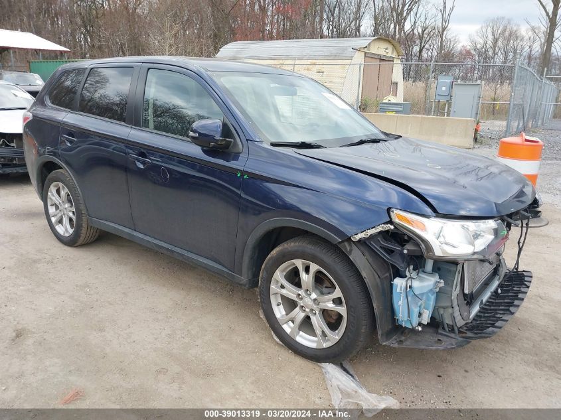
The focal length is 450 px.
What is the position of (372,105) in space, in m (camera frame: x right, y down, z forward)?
(3.84, -4.36, 18.72)

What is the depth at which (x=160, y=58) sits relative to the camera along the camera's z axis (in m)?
3.87

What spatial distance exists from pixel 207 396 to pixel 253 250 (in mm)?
966

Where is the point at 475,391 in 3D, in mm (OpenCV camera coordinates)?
(1207, 1121, 2783)

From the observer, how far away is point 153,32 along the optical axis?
2298cm

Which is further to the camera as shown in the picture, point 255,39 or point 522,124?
point 255,39

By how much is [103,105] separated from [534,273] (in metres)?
4.43

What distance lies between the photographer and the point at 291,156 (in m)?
2.91

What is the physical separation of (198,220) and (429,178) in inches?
66.2

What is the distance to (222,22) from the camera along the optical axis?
2809cm

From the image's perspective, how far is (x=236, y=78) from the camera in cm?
357

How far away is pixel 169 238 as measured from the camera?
365 centimetres

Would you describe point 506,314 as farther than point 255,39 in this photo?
No

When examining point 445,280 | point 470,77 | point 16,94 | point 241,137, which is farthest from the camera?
point 470,77

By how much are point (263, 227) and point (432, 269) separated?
107 centimetres

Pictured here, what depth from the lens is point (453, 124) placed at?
1170cm

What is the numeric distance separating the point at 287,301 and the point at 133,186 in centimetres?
169

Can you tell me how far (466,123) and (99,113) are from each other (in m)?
9.86

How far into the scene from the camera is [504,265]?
344 centimetres

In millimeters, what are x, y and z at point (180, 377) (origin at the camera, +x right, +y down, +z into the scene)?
(-628, 1052, 2818)

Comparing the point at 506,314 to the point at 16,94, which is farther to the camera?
the point at 16,94

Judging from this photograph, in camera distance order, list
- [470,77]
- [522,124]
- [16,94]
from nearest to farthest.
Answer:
[16,94]
[522,124]
[470,77]

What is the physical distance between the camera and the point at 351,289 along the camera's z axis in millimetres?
2625
